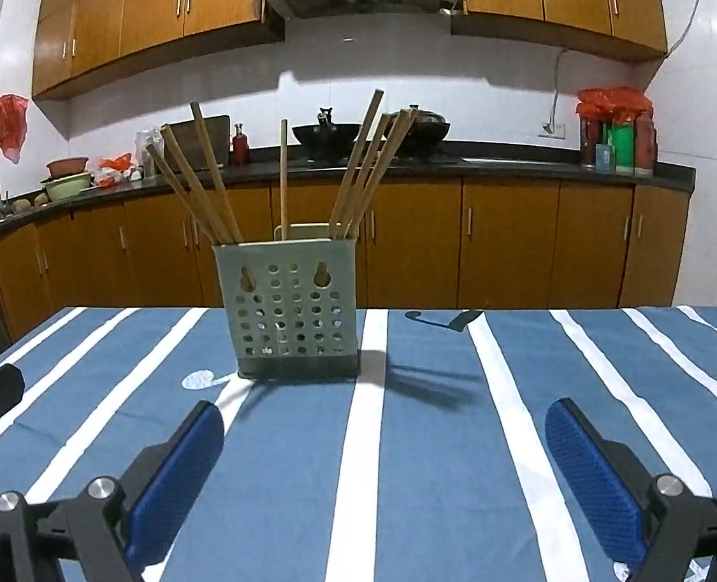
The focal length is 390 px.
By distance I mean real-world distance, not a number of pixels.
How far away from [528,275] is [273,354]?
140.4 cm

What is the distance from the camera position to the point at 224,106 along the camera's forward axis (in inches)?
74.47

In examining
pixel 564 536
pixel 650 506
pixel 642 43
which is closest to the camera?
pixel 650 506

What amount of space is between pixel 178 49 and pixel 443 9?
1.38m

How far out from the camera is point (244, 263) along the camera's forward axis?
13.32 inches

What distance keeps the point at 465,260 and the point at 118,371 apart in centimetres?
136.0

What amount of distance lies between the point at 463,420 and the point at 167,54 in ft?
7.21

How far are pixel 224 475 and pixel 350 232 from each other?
224 millimetres

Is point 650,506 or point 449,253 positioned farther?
point 449,253

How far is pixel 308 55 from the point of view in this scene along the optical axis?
1773mm

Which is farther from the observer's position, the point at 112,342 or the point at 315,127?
the point at 315,127

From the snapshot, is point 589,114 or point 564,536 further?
point 589,114

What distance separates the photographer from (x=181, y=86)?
6.105 ft

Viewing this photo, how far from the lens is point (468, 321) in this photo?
1.608ft

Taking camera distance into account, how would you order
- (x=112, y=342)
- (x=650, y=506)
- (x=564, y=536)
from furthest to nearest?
(x=112, y=342), (x=564, y=536), (x=650, y=506)

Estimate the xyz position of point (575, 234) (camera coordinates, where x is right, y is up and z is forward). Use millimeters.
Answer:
(901, 243, 1443)

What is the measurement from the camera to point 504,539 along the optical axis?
0.20 metres

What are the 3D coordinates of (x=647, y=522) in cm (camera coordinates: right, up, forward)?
(5.8, -4.7, 5.3)

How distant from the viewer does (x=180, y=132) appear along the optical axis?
1.90 metres

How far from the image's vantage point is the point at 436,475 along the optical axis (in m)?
0.26

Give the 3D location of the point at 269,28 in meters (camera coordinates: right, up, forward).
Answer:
(-0.446, 1.252, 1.539)

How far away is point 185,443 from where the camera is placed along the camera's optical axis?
0.292 feet

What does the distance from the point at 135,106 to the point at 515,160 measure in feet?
7.16
